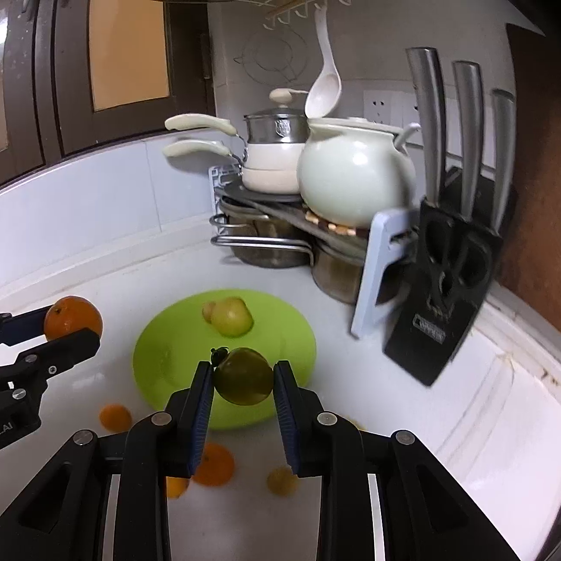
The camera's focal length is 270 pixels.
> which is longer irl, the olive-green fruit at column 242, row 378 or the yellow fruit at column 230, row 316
yellow fruit
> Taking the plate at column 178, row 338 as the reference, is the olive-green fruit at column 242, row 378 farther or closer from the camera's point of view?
closer
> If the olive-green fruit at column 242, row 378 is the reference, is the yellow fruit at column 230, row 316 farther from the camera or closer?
farther
